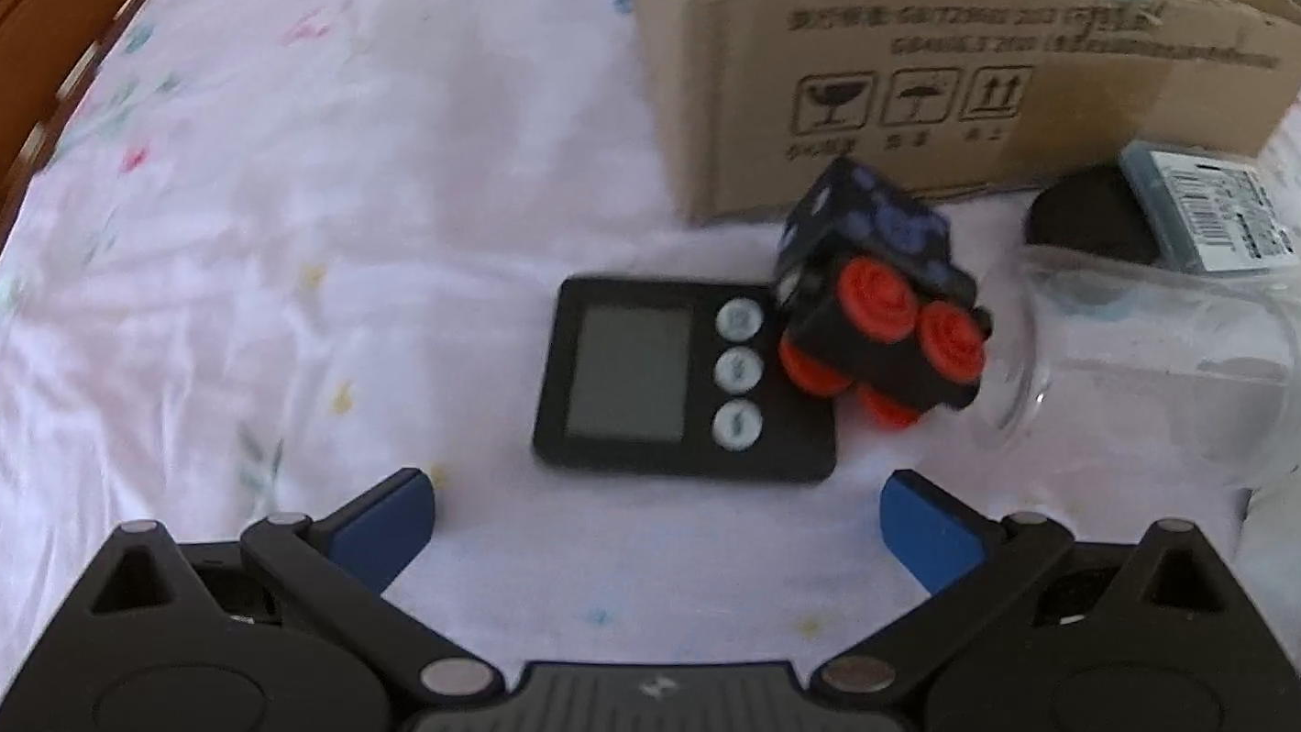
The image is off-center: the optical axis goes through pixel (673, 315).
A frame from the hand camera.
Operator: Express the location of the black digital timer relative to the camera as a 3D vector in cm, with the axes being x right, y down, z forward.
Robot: 0.1, 1.5, 15.8
